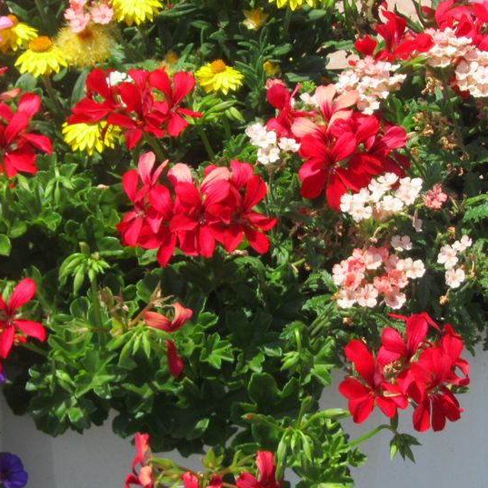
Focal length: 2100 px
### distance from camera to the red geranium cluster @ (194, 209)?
138.4 centimetres

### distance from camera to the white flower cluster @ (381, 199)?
141.5 centimetres

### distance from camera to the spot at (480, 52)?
147.5 centimetres

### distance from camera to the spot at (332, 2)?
156.7 centimetres

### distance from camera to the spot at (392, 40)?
153.4 centimetres

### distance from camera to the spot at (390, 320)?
144.3 centimetres

